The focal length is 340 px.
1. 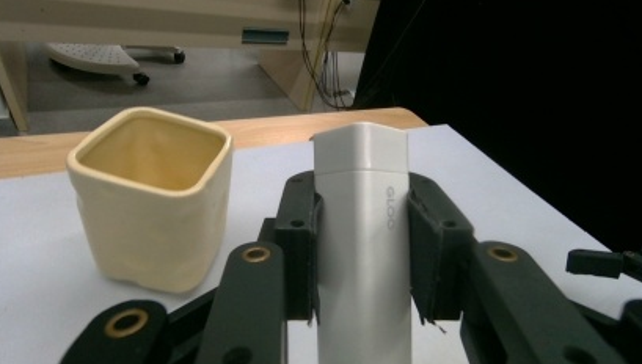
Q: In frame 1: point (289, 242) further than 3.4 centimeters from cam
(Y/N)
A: Y
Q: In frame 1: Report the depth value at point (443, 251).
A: roughly 7.4 centimeters
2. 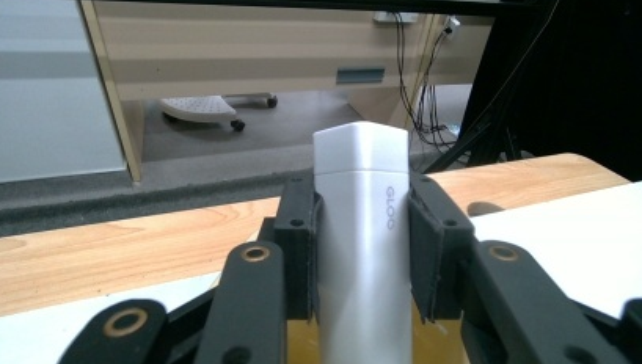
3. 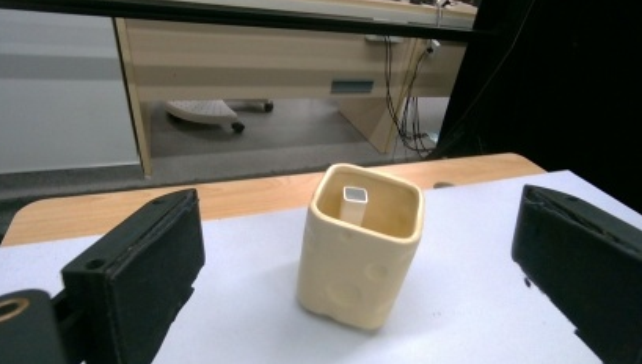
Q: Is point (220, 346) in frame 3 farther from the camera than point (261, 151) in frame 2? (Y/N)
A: N
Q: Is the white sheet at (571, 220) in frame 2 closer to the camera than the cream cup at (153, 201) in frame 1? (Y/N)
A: N
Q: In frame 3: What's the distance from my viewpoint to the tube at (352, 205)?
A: roughly 28.3 centimeters
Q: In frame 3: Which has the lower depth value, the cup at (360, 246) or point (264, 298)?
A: the cup at (360, 246)
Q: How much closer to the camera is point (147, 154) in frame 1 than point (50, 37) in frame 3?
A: 77.4 centimeters
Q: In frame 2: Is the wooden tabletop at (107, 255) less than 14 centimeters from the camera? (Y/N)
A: N
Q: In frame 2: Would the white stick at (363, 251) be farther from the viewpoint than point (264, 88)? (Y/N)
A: N
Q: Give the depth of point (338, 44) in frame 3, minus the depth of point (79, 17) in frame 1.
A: 30.9 centimeters
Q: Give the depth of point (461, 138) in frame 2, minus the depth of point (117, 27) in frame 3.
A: 32.4 centimeters
